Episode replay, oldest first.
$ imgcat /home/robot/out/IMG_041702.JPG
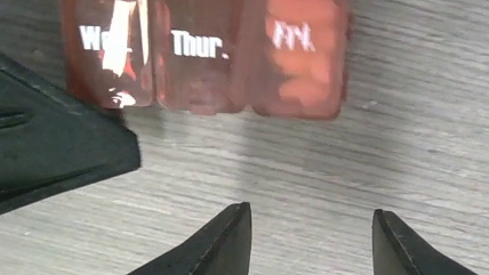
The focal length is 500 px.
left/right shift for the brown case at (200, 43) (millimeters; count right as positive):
-30
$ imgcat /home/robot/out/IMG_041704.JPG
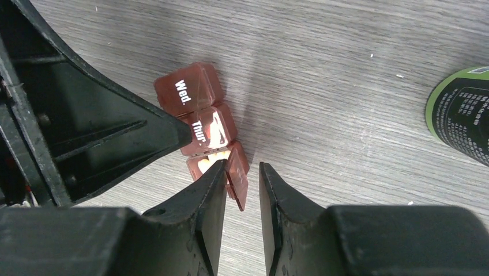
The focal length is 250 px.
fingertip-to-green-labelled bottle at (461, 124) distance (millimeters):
115
